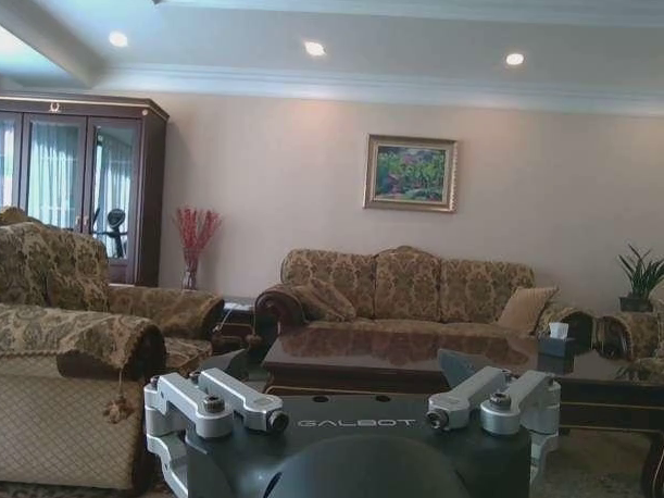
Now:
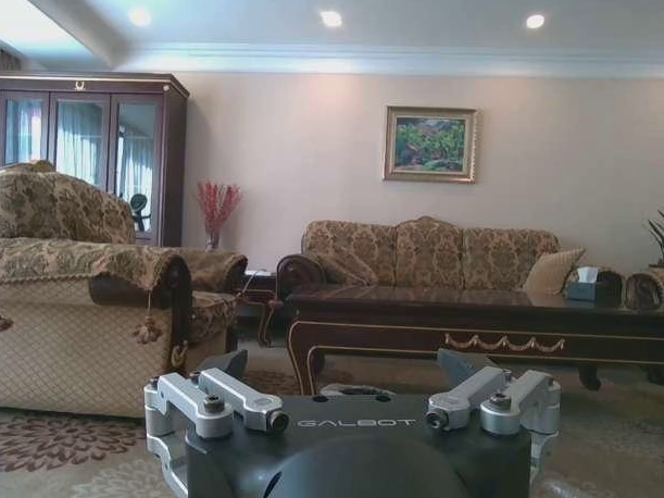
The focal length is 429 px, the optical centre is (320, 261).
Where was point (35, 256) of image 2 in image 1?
[0, 329]
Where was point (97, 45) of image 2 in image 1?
[73, 65]
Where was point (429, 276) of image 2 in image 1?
[407, 307]
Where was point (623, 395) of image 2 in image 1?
[590, 441]
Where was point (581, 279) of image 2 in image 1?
[553, 335]
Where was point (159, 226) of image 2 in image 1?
[136, 250]
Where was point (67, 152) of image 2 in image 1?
[42, 174]
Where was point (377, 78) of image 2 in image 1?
[359, 106]
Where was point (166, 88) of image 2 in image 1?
[145, 113]
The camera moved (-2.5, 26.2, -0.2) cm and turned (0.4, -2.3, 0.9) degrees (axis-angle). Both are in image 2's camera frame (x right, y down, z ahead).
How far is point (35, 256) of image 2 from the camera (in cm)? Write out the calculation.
Same point in image 1: (0, 329)
Lens distortion: small
With the camera's turn undone = (0, 329) rotated by (-0.4, 2.3, -0.9) degrees = (27, 335)
Parallax in y = 335 - 256 = 79 px
Pixels from centre = 335 - 261 = 74 px
Depth = (focal length * move down - pixels from centre * move ahead) / parallax = (429 * 26.2 - 74 * (-0.2)) / 79 = (11239.8 - (-14.8)) / 79 = 11254.6 / 79 = 142.5 cm
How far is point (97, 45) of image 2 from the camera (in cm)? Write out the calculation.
Same point in image 1: (73, 65)
Lens distortion: small
With the camera's turn undone = (73, 65) rotated by (-0.4, 2.3, -0.9) degrees = (93, 77)
Parallax in y = 77 - 45 = 32 px
Pixels from centre = 77 - 261 = -184 px
Depth = (focal length * move down - pixels from centre * move ahead) / parallax = (429 * 26.2 - (-184) * (-0.2)) / 32 = (11239.8 - 36.8) / 32 = 11203 / 32 = 350.1 cm
